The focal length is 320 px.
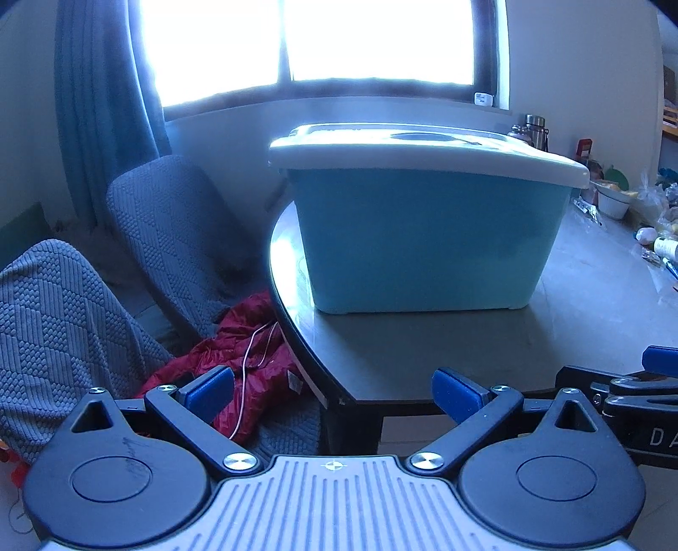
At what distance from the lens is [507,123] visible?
82.3cm

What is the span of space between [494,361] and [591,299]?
9.22 inches

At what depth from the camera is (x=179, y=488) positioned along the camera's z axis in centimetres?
4.7

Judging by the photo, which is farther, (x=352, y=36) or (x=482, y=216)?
(x=352, y=36)

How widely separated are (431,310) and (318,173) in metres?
0.191

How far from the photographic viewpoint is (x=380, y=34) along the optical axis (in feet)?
2.745

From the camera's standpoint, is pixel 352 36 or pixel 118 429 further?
pixel 352 36

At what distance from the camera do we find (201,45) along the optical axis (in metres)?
0.818

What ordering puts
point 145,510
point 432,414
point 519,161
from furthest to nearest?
point 432,414 > point 519,161 > point 145,510

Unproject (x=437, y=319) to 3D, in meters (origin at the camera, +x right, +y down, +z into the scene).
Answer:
(0.109, 0.030, 0.337)

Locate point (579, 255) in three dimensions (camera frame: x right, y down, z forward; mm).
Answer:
(449, -69, 461)

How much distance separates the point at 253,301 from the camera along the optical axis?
792 mm

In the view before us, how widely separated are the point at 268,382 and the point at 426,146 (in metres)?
0.489

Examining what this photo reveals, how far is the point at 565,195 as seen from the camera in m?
0.242

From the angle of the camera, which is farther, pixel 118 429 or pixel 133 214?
pixel 133 214

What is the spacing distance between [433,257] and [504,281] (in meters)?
0.096

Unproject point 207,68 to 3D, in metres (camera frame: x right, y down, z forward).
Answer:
(-0.479, -0.820, 0.870)

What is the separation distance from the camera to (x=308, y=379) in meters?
0.319

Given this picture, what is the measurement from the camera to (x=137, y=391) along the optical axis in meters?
0.548

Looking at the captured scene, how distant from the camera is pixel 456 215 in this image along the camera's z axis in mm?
264

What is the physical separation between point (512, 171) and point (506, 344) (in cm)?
17.8

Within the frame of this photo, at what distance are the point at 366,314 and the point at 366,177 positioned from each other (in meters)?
0.156

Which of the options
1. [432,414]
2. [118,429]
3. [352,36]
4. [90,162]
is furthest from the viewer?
[352,36]
